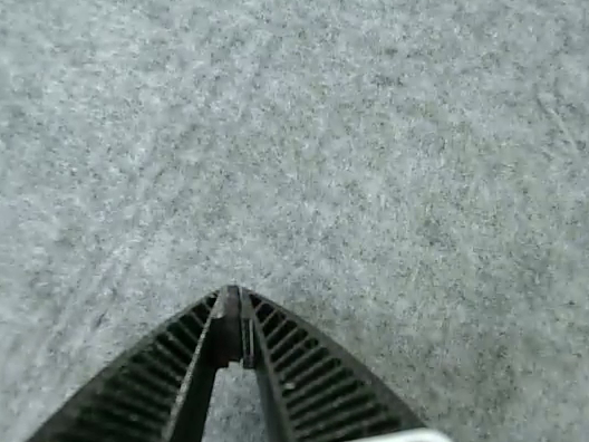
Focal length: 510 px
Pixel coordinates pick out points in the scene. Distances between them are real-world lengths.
straight-line distance the spot at (x=191, y=338) to the spot at (x=17, y=388):
7.1 centimeters
distance the spot at (x=84, y=308) to the spot at (x=264, y=200):
6.7 centimeters
the spot at (x=264, y=200) camera range:
17.0 centimeters
sensor-to-spot at (x=17, y=388) distance:
14.5 centimeters
real distance the spot at (x=175, y=146) to the spot at (x=250, y=280):
5.3 centimeters
estimated depth of the spot at (x=84, y=308):
15.4 centimeters
the spot at (x=175, y=146) distance from viewpoint:
17.2 centimeters
